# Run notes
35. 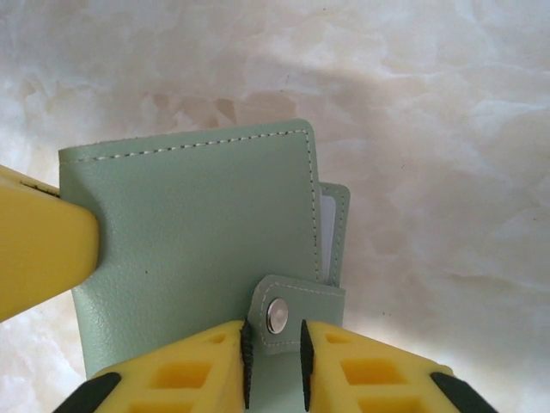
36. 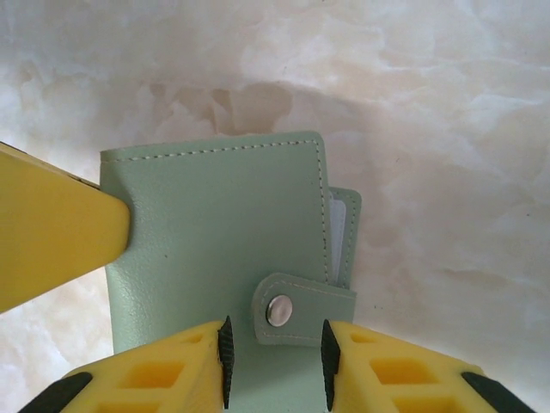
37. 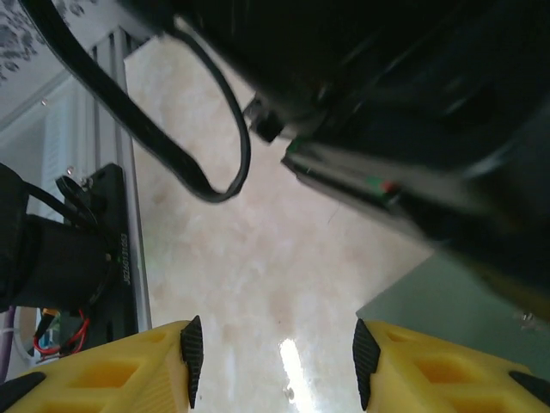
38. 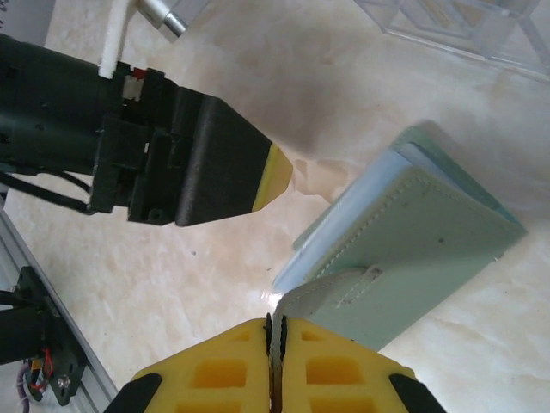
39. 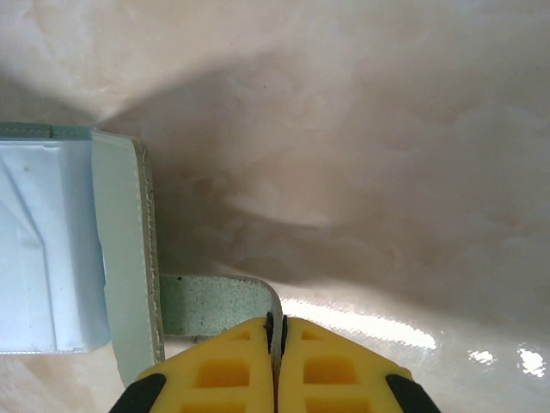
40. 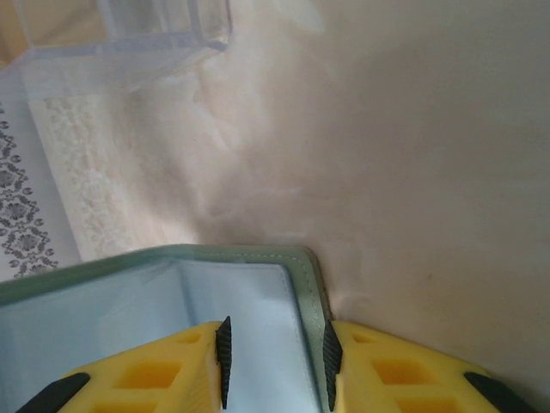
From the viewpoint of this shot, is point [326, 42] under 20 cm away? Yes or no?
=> yes
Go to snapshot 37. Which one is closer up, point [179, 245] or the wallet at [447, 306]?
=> the wallet at [447, 306]
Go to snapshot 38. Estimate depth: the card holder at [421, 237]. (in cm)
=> 12.5 cm
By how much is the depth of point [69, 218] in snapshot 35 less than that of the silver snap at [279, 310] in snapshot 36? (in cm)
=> 3.4 cm
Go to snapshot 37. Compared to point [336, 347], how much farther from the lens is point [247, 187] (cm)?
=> 6.3 cm
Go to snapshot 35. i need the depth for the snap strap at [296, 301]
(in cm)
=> 9.9 cm
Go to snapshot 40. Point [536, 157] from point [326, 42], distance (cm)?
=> 4.4 cm
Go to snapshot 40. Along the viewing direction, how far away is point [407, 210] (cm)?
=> 6.7 cm
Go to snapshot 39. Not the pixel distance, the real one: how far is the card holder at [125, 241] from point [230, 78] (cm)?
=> 6.8 cm
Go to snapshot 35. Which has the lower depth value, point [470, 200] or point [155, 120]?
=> point [470, 200]
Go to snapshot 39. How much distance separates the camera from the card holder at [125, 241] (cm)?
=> 12.1 cm
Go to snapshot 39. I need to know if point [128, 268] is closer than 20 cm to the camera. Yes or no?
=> yes
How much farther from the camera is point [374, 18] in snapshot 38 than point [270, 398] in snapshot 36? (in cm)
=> 9.5 cm
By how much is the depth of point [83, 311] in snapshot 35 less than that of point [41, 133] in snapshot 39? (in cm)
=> 5.5 cm
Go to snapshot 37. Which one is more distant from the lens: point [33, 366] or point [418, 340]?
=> point [33, 366]
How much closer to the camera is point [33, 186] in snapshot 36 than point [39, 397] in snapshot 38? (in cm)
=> 35.9 cm
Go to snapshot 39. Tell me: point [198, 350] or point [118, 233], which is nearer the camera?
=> point [198, 350]
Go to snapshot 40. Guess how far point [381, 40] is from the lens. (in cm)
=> 6.1 cm
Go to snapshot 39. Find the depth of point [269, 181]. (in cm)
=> 11.6 cm
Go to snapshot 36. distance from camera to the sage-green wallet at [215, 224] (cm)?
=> 9.7 cm
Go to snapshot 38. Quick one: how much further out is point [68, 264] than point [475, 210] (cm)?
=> 28.5 cm
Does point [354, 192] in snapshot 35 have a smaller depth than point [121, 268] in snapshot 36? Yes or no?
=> no
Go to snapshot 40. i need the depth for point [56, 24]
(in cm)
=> 10.4 cm
